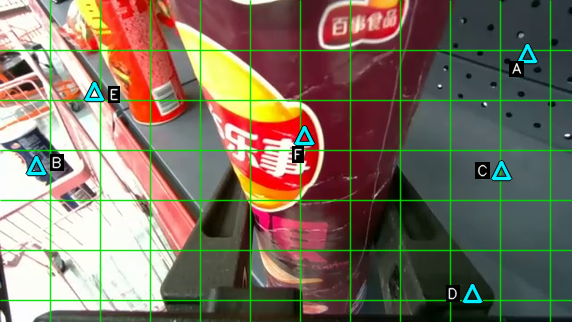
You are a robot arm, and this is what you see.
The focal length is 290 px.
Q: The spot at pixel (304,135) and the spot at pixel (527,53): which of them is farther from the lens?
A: It's the spot at pixel (527,53).
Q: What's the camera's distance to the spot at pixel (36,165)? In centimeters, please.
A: Close to 58.7cm.
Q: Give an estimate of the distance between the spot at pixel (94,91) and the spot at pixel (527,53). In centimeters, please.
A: roughly 50.9cm
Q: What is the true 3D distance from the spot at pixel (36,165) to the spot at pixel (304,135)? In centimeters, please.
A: My estimate is 72.6cm.
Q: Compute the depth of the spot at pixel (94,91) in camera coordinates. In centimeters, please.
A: The spot at pixel (94,91) sits about 41.2cm away.
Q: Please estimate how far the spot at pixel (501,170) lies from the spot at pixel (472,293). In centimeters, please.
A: Estimated: 24.8cm.
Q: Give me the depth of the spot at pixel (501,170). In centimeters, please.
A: Roughly 26.5cm.
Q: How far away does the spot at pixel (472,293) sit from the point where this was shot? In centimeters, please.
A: 6.9cm or so.
